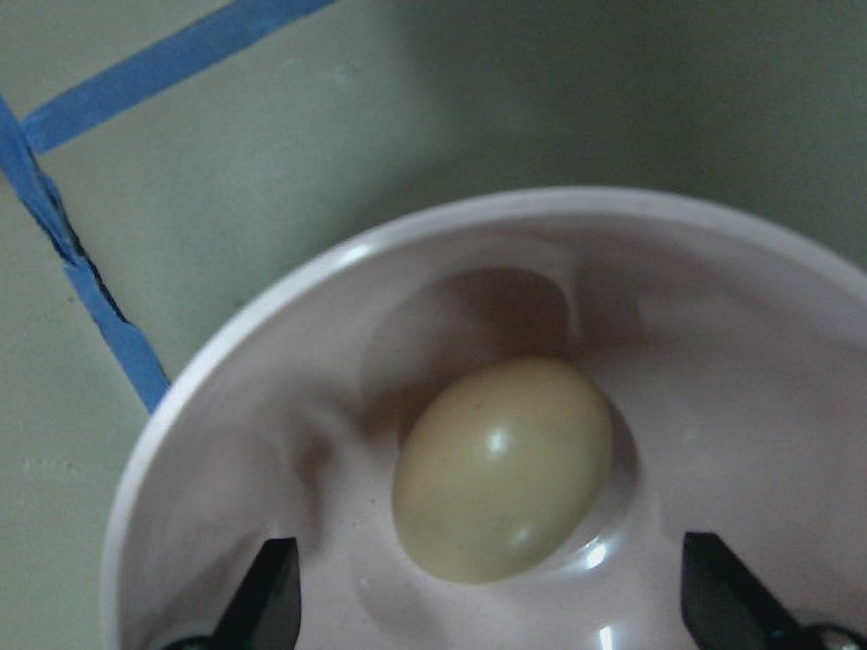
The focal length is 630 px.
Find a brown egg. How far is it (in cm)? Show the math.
Pixel: (501, 466)
Edge pixels: (425, 569), (576, 369)
Apparent size = √((576 − 425)² + (569 − 369)²) = 251 px
Physical size ≈ 5.6 cm
Distance = focal length × physical size ÷ apparent size = 630 × 5.6 ÷ 251 = 14.1 cm
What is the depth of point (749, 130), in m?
0.15
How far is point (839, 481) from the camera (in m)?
0.13
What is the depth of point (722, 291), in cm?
14.1
